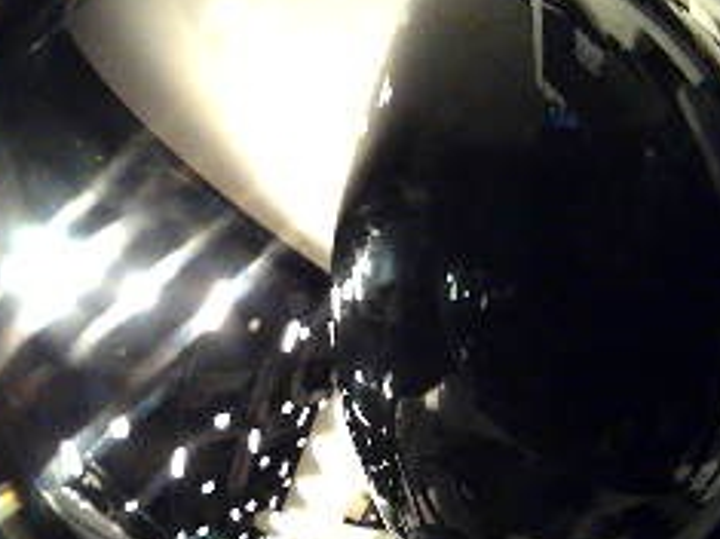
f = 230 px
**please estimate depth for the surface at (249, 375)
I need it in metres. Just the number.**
3.73

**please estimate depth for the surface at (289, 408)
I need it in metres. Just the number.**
4.63

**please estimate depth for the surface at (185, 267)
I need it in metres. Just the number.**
2.93

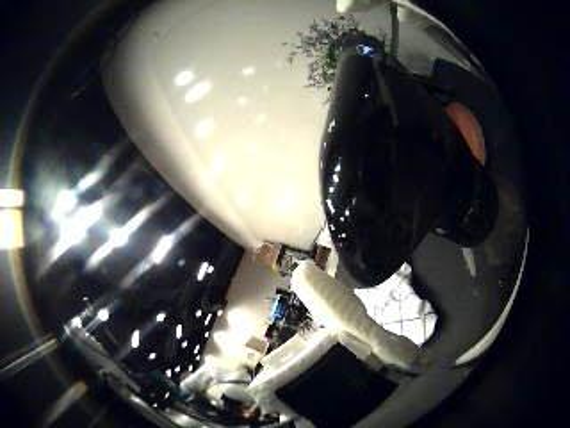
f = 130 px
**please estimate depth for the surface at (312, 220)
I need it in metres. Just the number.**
1.48

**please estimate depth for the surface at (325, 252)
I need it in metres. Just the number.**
1.56

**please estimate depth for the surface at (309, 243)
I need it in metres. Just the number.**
2.06

